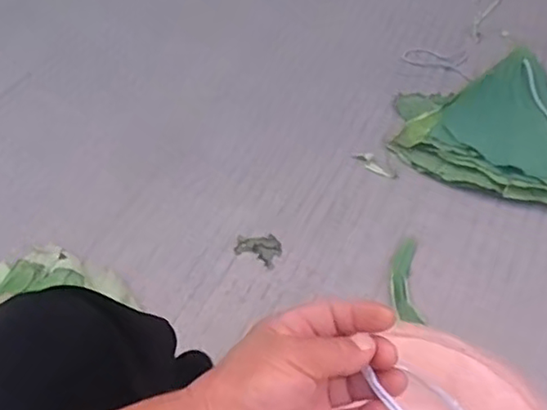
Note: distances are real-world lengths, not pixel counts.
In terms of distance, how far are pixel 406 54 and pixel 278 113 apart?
0.355 metres

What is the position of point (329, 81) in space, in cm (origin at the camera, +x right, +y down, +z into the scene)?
(12.0, -26.5, 134.7)

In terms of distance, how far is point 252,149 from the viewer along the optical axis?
3.929 ft

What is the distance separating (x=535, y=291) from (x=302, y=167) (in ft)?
1.458

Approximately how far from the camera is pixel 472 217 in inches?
42.60

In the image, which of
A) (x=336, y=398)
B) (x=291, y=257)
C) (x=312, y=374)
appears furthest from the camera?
(x=291, y=257)

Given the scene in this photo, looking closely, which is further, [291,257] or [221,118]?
[221,118]

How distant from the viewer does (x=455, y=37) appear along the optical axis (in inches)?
58.29

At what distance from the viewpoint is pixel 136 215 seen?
1.080 meters

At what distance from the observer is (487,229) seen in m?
1.071

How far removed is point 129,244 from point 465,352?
0.570 m

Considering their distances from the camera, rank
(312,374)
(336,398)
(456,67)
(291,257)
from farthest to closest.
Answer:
(456,67) > (291,257) > (336,398) > (312,374)

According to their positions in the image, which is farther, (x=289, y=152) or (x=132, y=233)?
(x=289, y=152)

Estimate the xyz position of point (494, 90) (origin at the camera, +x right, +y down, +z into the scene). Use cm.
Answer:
(43.6, -22.7, 125.9)

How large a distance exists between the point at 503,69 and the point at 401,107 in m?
0.212

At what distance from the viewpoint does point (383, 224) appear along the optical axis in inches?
41.90

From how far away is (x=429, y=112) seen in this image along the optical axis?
125.4 cm

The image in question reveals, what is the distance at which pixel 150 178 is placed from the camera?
3.703ft

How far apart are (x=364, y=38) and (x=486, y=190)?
536 millimetres

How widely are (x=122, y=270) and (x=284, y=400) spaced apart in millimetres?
733

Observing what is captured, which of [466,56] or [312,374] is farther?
[466,56]

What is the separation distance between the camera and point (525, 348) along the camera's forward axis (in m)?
0.925

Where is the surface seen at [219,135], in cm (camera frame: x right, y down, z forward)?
(-10.7, -13.8, 123.3)
